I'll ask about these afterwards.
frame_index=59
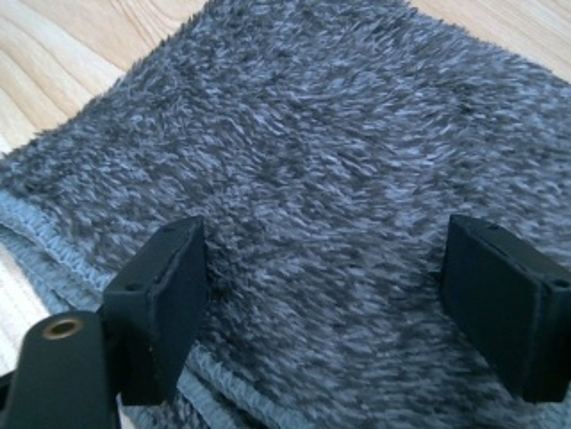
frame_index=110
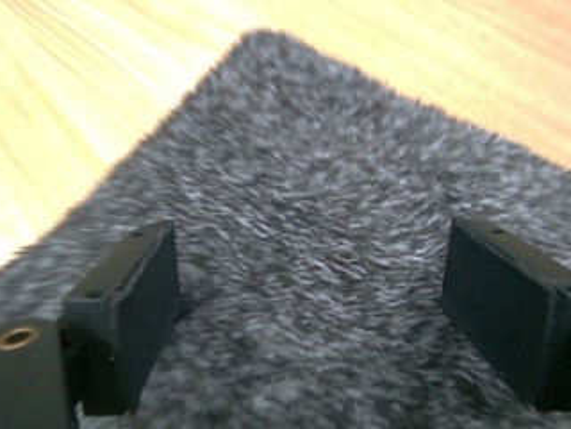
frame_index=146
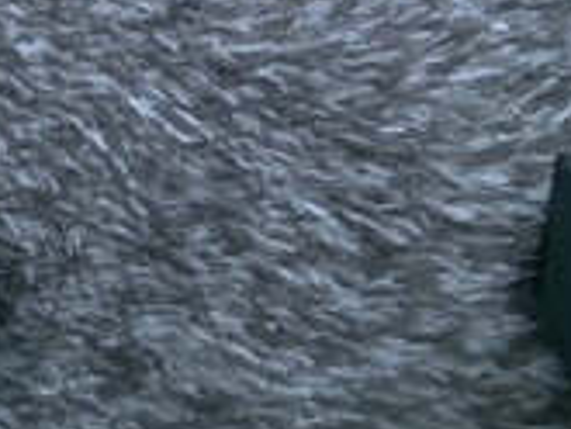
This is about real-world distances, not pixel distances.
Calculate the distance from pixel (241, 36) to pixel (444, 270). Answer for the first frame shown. Around 108 mm, point to point.
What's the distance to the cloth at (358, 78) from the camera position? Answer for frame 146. The depth is 104 mm.
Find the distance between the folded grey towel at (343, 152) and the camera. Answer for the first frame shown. About 112 mm.
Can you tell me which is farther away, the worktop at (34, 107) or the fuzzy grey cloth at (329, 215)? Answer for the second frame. The worktop sits farther back.
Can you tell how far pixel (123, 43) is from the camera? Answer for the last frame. It's about 101 mm away.
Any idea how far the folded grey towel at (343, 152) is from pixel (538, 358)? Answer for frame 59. approx 69 mm
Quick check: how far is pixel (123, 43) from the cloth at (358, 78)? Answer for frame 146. Roughly 33 mm in a straight line.
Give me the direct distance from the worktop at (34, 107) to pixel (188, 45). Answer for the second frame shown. Around 69 mm.
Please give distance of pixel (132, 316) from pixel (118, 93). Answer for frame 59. That's roughly 90 mm.
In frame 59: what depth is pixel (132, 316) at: About 62 mm from the camera.
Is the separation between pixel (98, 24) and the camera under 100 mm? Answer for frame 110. Nope
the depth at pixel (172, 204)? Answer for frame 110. 123 mm.
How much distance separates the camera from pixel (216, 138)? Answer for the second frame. 140 mm from the camera.
